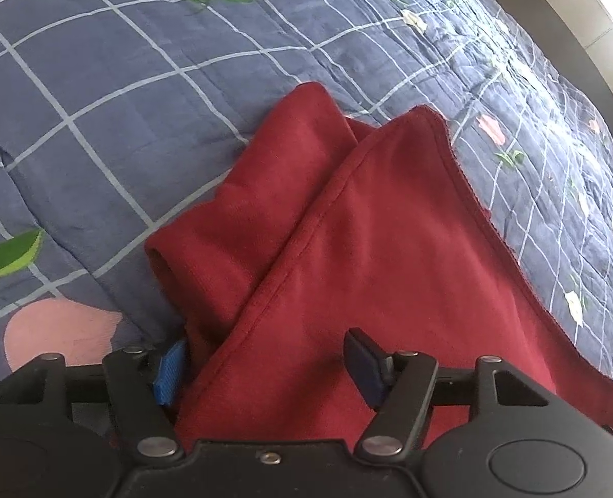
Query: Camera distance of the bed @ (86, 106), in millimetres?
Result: 159
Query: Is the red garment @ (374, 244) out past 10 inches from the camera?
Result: nope
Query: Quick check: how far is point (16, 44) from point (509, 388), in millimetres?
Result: 270
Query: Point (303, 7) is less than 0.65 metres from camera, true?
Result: yep
